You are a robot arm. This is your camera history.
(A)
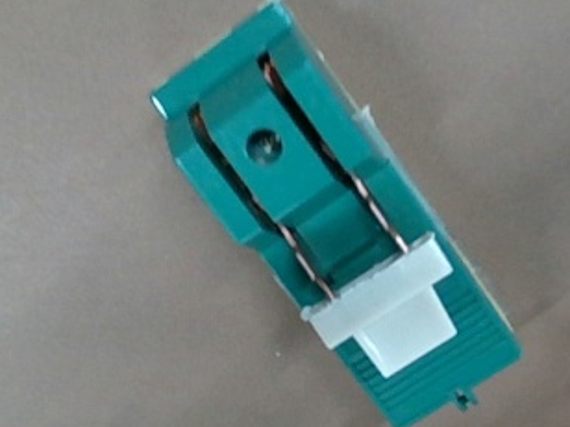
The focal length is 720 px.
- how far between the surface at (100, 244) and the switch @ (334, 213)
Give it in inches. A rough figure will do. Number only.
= 3
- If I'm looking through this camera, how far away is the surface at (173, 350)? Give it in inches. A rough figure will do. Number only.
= 9
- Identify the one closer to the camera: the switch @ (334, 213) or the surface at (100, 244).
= switch @ (334, 213)
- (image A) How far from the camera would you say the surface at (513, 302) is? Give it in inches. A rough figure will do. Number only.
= 9
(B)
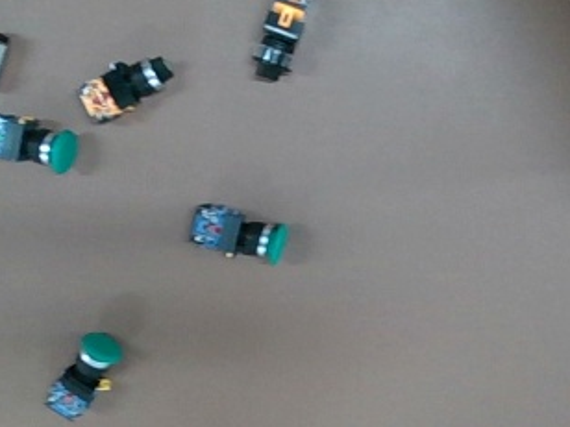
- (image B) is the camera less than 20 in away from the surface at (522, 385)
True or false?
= False.
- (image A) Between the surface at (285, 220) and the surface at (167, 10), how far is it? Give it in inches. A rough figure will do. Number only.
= 3
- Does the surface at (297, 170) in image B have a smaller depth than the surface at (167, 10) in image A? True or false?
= False.
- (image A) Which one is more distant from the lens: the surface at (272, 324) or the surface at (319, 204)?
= surface at (272, 324)
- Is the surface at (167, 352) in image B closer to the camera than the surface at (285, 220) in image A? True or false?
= False.
